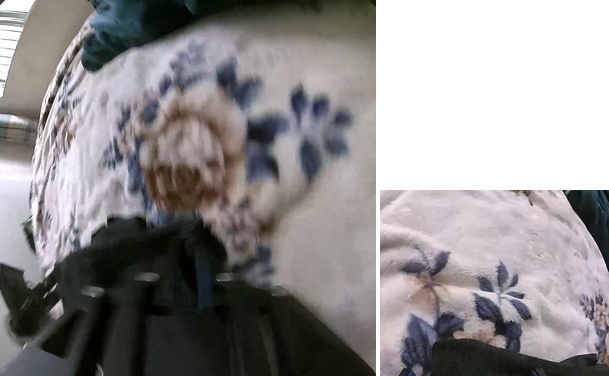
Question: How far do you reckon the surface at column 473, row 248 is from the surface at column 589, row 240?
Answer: 27 centimeters

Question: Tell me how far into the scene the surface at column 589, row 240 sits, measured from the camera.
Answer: 34 centimeters

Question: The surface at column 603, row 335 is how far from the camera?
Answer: 27 centimeters

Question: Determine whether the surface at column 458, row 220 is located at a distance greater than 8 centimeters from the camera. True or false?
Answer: true

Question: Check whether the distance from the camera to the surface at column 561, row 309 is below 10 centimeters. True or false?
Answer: false

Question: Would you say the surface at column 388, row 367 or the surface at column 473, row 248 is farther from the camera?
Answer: the surface at column 473, row 248

